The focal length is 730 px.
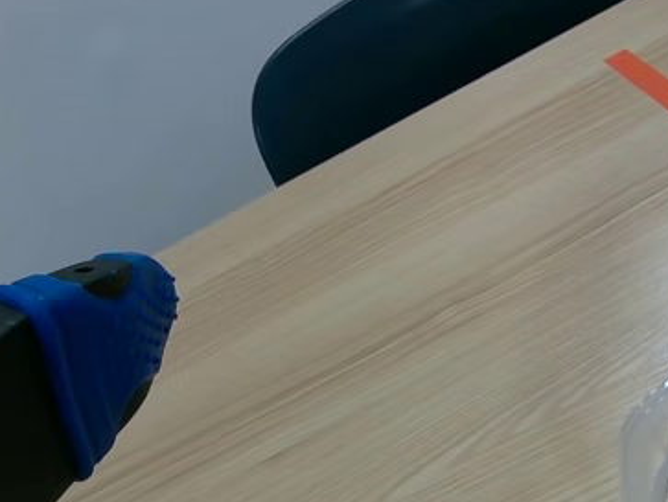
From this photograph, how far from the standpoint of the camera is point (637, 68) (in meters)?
0.528

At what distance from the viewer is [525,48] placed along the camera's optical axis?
631mm

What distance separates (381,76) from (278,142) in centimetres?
10.7

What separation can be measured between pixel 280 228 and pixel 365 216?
0.075 meters

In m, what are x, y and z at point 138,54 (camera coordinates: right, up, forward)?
(-0.228, 0.233, 0.878)

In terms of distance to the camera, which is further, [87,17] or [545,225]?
[87,17]

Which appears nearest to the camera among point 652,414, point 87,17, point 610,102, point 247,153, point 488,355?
point 652,414

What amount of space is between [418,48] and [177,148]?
1.304 ft

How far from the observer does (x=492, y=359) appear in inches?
16.13

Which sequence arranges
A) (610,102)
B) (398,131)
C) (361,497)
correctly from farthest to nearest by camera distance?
(398,131), (610,102), (361,497)

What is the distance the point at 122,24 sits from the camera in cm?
85.9

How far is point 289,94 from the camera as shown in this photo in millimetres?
627

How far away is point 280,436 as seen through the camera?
0.440 metres

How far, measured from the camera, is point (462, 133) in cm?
56.8

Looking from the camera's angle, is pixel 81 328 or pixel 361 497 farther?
pixel 361 497

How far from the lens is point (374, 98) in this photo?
2.074 feet

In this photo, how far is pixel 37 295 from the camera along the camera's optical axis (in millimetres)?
89

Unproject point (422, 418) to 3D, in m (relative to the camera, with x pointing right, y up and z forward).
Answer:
(0.050, -0.094, 0.405)

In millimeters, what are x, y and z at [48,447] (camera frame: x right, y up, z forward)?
(-34, -24, 89)

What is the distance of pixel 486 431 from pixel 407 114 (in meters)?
0.335

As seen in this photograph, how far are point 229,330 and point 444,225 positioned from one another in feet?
0.561

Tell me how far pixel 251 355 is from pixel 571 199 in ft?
0.786
